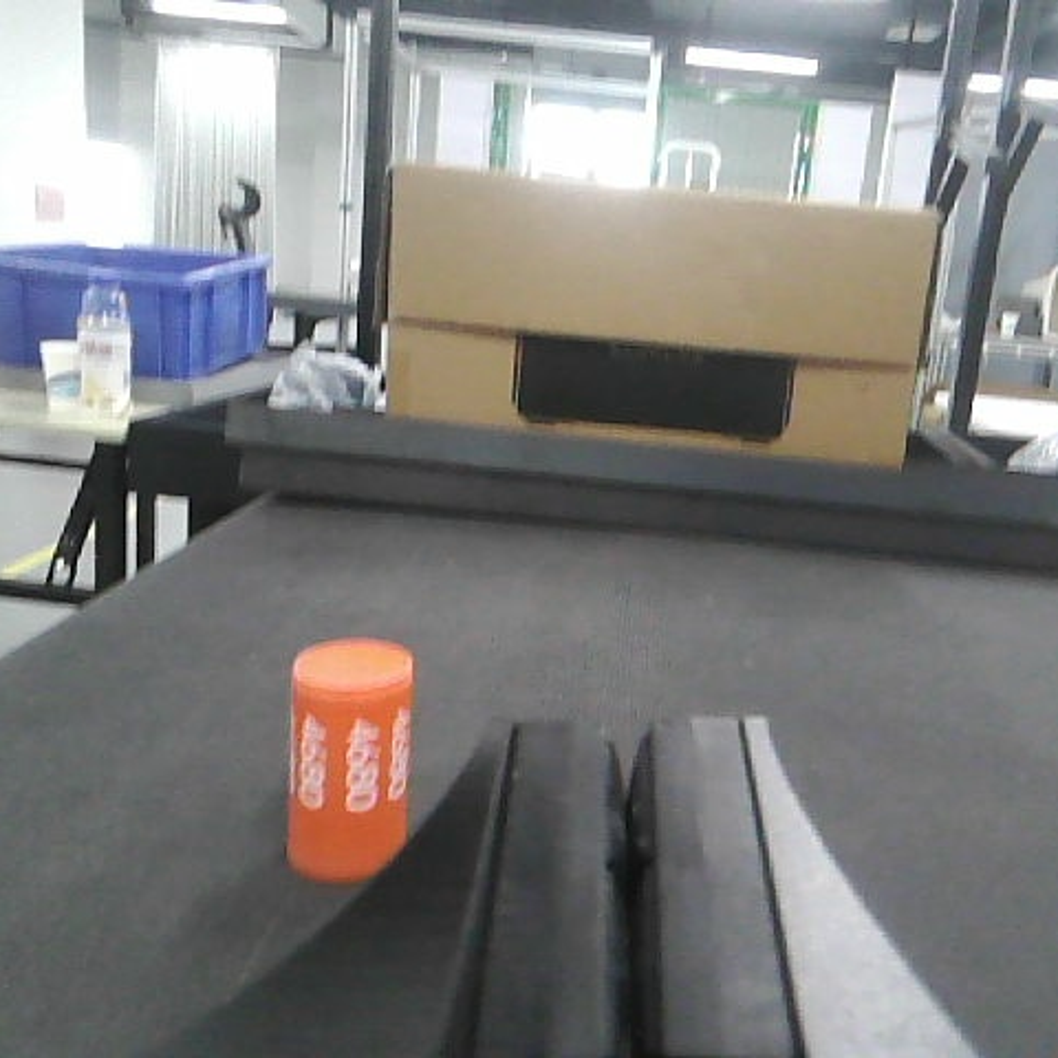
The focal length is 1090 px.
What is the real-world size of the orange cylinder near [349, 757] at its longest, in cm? about 9 cm
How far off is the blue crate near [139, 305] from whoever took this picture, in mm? about 1513 mm
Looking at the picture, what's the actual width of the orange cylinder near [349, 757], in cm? about 4 cm
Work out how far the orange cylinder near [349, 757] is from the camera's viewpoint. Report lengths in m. about 0.40 m
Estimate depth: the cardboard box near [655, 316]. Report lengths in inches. about 36 in
